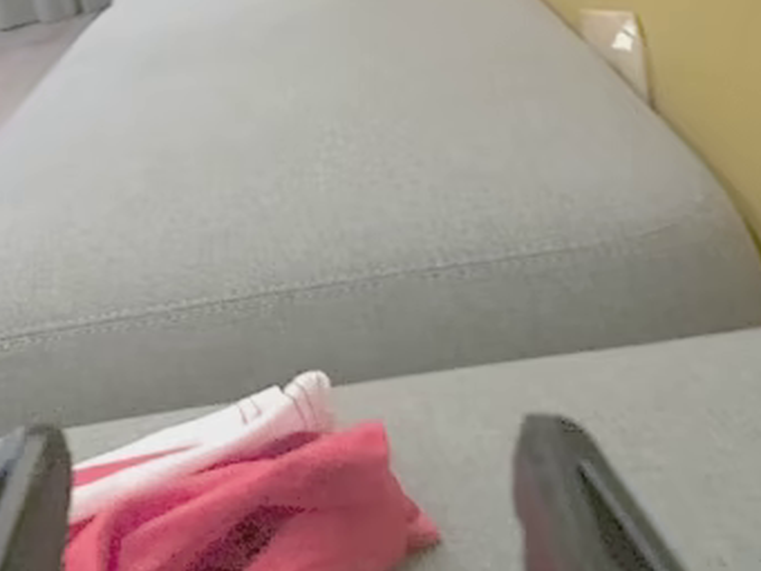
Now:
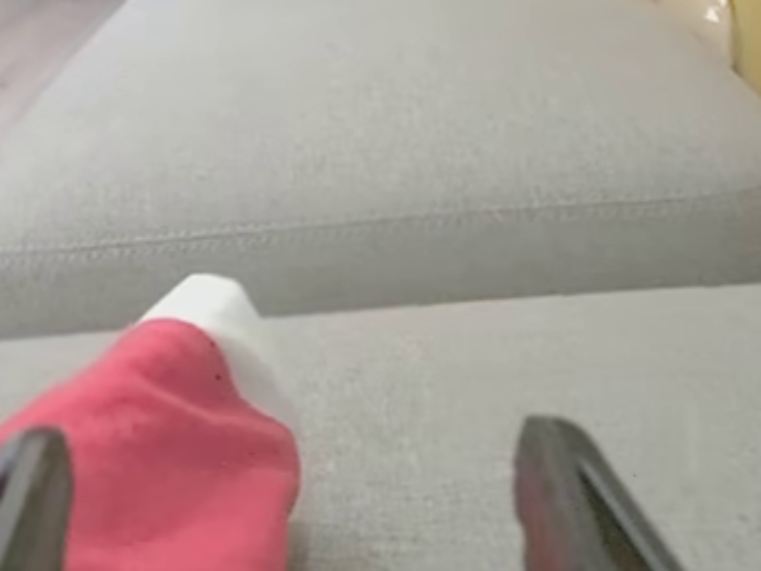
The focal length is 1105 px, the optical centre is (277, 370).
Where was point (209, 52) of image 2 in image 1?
[124, 121]
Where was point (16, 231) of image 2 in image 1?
out of view
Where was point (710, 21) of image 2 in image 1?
[622, 49]
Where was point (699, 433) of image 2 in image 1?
hidden
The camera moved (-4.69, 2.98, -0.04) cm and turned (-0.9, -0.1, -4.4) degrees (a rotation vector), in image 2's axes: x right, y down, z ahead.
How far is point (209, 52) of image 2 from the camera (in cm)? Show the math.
Match in image 1: (124, 121)
Lens distortion: small
Corrected for the turn = (124, 121) rotated by (0.9, 0.1, 4.4) degrees = (146, 92)
Parallax in x = 146 - 209 = -63 px
Pixels from centre = 146 - 277 = -131 px
Depth = (focal length × move right - pixels from centre × move ahead) / parallax = (1105 × (-4.69) - (-131) × (-0.04)) / (-63) = (-5182.45 - 5.24) / (-63) = -5187.69 / (-63) = 82.3 cm
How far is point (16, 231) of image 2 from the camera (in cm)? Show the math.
Match in image 1: out of view, so can't triangulate
Estimated depth ≈ 64.5 cm
